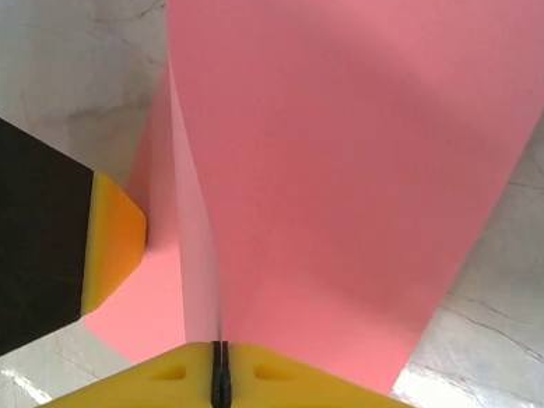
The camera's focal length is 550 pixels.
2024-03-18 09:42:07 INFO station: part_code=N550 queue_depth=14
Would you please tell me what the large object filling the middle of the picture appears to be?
It appears to be a folded pink sheet of paper.
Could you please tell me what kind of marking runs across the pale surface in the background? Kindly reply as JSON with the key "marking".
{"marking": "thin, irregular, marble-like veins"}
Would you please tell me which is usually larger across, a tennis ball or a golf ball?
A tennis ball.
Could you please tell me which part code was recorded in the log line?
The recorded part code is N550.
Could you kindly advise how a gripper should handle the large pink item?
Please pinch it gently by an edge or the fold and lift it slowly, so that it doesn't crease or tear.
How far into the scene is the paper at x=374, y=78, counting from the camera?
around 13.8 cm
